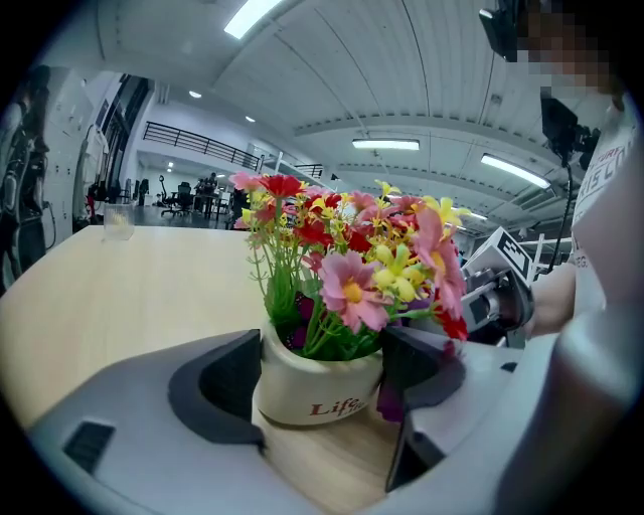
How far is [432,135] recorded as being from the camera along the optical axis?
175.5cm

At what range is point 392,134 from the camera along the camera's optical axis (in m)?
2.100

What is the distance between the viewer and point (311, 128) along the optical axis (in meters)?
2.582

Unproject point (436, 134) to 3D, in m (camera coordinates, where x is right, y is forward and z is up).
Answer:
(1.825, 1.695, 1.995)

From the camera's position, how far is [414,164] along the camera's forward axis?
300.1 centimetres

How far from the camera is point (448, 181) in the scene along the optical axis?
2.885m

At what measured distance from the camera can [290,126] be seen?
2.695 metres

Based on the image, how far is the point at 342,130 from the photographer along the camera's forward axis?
2367 mm

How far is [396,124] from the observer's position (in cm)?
175.9

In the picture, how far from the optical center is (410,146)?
1.943 m
